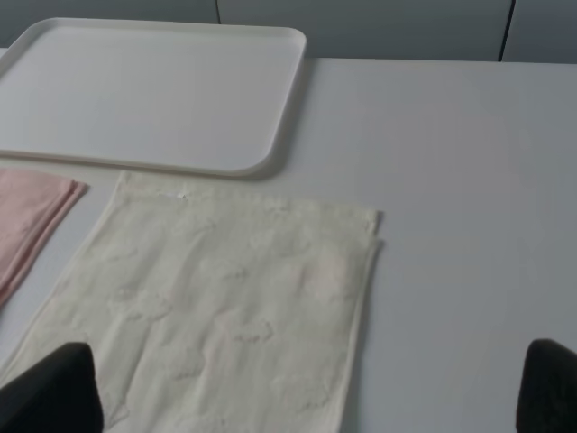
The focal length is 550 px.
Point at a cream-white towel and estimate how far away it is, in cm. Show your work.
Position in the image: (213, 298)
Edge pixels: (55, 288), (356, 340)
Apparent size = √((356 - 55)² + (340 - 288)²) = 305 px
Actual size ≈ 23.8 cm
Depth = focal length × actual size / apparent size = 550 × 23.8 / 305 = 42.9 cm
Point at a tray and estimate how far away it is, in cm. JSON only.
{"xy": [181, 96], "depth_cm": 58.5}
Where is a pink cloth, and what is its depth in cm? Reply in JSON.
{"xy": [37, 200], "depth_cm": 49.8}
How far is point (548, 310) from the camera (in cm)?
40.4
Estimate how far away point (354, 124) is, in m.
0.542
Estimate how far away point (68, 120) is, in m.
0.569
